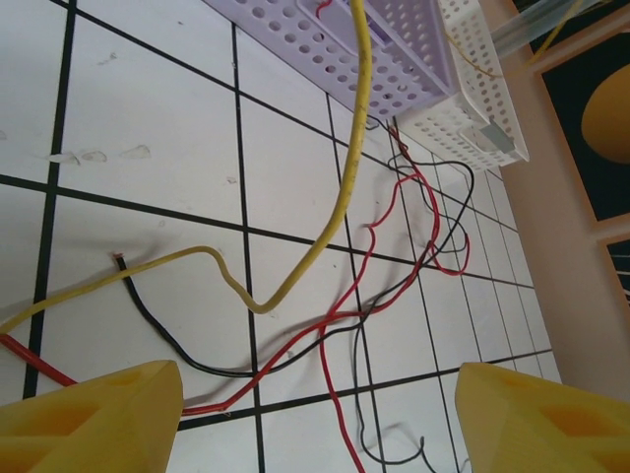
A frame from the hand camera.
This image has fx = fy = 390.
(1) Please tell me the depth of pixel column 220, row 23 as seen from the camera. In millimeters, please. Return JSON.
Solution: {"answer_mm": 272}
(2) Where along the depth axis is pixel column 196, row 330, counting from the camera in millimeters? Return JSON.
Solution: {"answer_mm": 189}
(3) How far would I have to move to get from pixel column 446, row 153 to pixel column 447, row 297 in a straight line in millimeters? Return JSON.
Solution: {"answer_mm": 191}
(4) How far is pixel column 220, row 23 located from pixel column 196, row 330 in millimeters? Return JSON.
Solution: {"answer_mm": 213}
(5) what is distance of pixel column 447, row 297 to the camera
In millimeters, please. Return JSON.
Solution: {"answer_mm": 398}
(6) Is pixel column 446, row 153 at less than 700 mm from the camera? Return JSON.
Solution: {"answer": true}
